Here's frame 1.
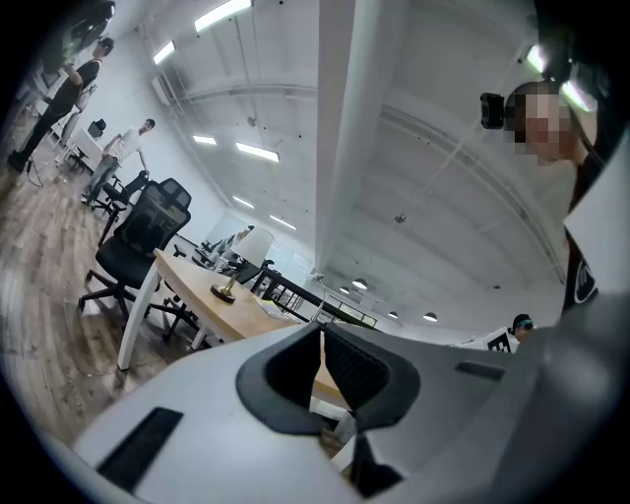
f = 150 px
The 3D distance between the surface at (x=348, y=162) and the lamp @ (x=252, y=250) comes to 1.7 m.
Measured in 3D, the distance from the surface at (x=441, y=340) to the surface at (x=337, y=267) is 5.5 m.
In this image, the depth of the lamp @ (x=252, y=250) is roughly 0.7 m.
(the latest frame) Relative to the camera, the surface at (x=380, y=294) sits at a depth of 6.3 m.
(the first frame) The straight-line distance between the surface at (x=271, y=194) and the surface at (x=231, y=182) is 2.3 m.
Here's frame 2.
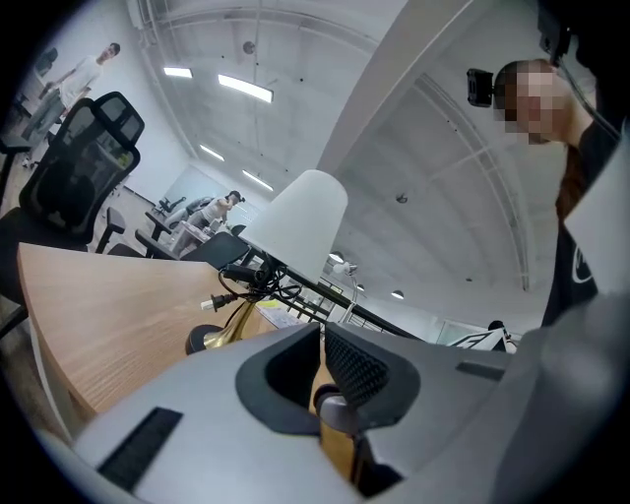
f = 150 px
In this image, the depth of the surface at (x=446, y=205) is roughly 2.4 m.
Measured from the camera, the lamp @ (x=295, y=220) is 0.2 m away.
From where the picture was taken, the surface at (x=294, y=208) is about 0.2 m away.
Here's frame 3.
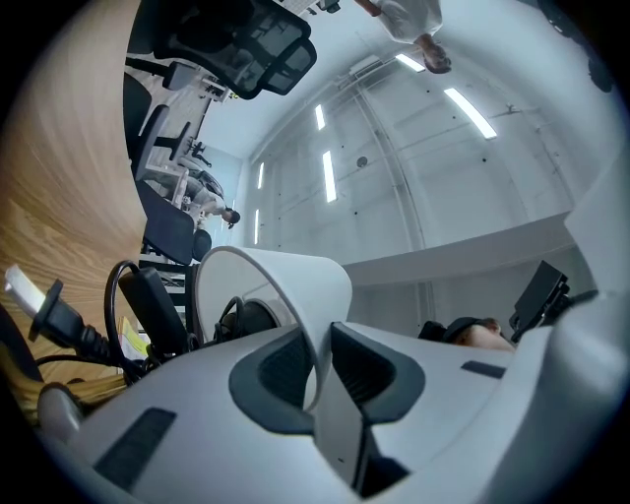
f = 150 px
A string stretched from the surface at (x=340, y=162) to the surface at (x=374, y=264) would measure 3.3 m.
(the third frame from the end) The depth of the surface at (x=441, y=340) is 4.5 m.
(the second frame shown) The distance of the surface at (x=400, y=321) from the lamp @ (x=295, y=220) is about 7.6 m.
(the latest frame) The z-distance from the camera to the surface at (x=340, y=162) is 3.5 m.
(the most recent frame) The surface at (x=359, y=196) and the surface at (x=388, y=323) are 2.6 m apart.
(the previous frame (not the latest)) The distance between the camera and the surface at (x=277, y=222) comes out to 0.2 m.
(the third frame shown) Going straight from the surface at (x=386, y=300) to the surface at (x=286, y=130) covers 6.3 m.
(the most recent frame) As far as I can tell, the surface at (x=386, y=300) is 2.4 m from the camera.
